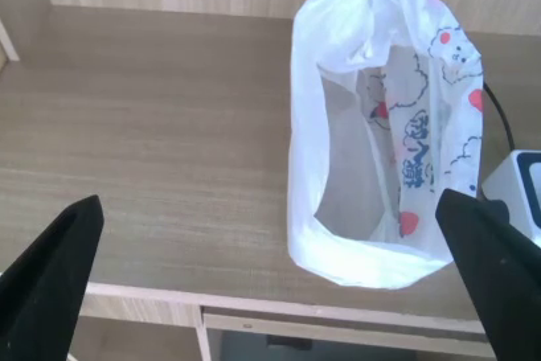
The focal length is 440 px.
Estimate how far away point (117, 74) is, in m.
0.60
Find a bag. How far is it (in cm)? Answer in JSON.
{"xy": [385, 126], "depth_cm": 52.3}
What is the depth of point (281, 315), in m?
0.50
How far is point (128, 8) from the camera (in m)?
0.68
